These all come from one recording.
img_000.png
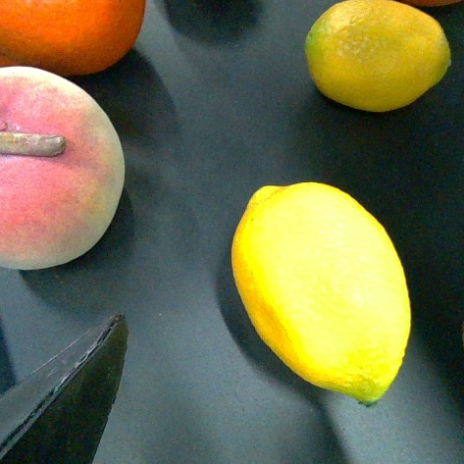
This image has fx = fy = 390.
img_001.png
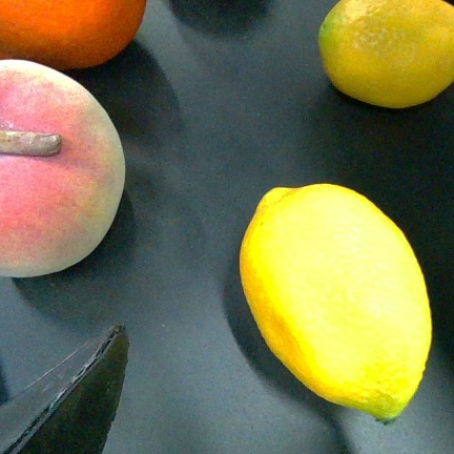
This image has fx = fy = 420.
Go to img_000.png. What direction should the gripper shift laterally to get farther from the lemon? left
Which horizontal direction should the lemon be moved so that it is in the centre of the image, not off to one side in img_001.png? left
